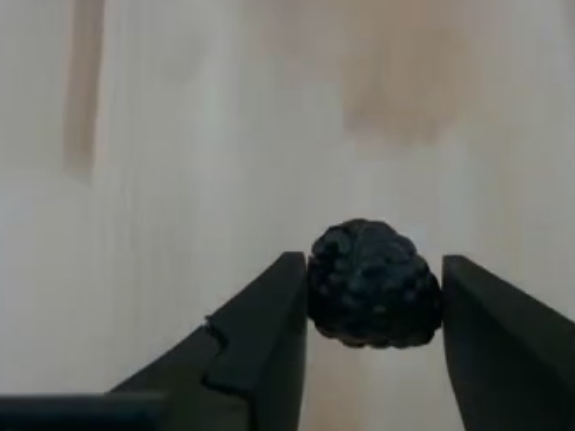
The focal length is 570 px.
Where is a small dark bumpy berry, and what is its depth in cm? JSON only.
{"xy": [371, 285], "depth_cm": 10.5}
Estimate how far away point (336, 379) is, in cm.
19.9
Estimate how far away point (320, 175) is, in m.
0.23
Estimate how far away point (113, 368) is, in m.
0.19
